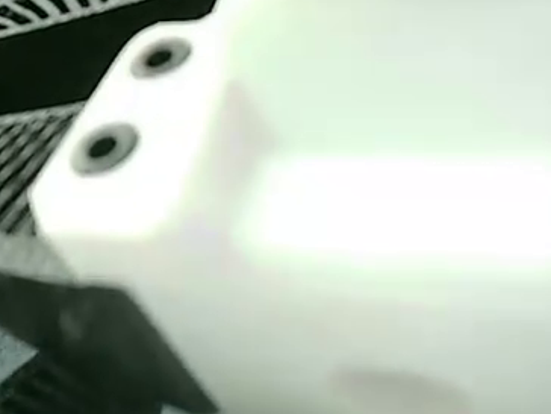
Of the spot at <162, 8> and the spot at <14, 346>, the lower depth value goes to the spot at <162, 8>.
Seen from the camera, the spot at <17, 9> lies at a depth of 9 cm.
In the real scene, the spot at <38, 413> and the spot at <162, 8> are separated by 5 cm, point to point.
The estimated depth of the spot at <65, 84> from the camera is 9 cm.
For the spot at <44, 100> versus the spot at <37, 140>, the deeper object is the spot at <44, 100>.
The vector from the spot at <14, 346> to the spot at <17, 9> has a length of 20 cm.
The camera sees the spot at <38, 413> at a depth of 9 cm.
